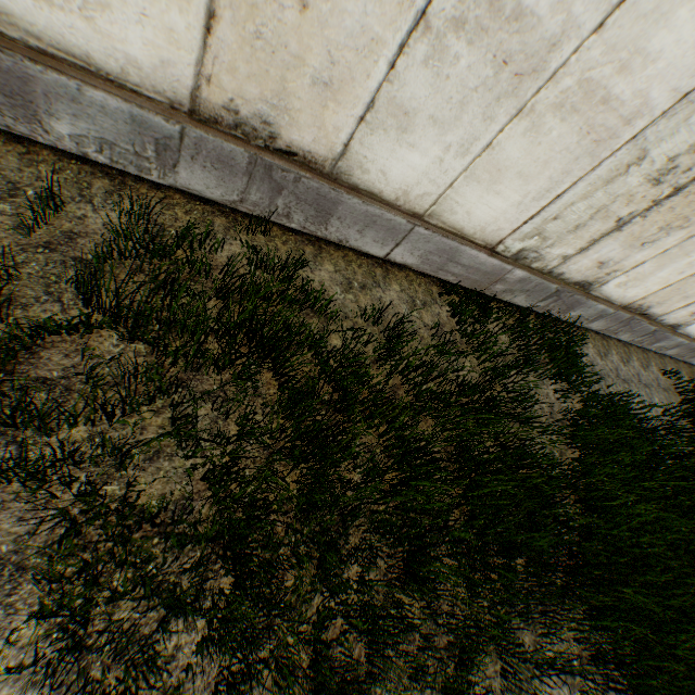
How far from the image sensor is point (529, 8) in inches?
92.9

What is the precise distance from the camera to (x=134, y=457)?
2.07 metres

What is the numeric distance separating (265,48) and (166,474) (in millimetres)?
3002

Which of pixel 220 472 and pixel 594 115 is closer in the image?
pixel 220 472

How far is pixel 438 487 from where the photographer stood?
3186 mm

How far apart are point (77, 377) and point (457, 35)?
3.54 metres

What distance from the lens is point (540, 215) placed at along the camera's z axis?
4094 millimetres

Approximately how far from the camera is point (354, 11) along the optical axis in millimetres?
2279

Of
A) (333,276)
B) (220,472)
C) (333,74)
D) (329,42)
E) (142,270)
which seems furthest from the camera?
(333,276)

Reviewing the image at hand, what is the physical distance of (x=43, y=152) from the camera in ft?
9.55

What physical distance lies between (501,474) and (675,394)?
25.6 ft

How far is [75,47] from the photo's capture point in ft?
7.52

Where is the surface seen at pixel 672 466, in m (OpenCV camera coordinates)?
(5.57, 2.04, 5.95)

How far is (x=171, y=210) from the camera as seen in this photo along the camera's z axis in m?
3.31

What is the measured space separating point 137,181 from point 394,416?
326 centimetres

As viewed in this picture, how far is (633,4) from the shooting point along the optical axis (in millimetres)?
2402

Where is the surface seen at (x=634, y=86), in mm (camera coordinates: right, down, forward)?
(2389, -2172, 2891)

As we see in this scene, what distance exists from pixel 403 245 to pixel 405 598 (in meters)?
3.59

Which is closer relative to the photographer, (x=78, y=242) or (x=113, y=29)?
(x=113, y=29)

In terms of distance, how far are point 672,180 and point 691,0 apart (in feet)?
6.38

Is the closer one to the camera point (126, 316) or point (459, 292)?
point (126, 316)

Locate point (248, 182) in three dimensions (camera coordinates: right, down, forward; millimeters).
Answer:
(-935, -1549, 3271)

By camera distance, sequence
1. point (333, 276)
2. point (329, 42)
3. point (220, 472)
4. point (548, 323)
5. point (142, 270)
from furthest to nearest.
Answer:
point (548, 323)
point (333, 276)
point (142, 270)
point (329, 42)
point (220, 472)
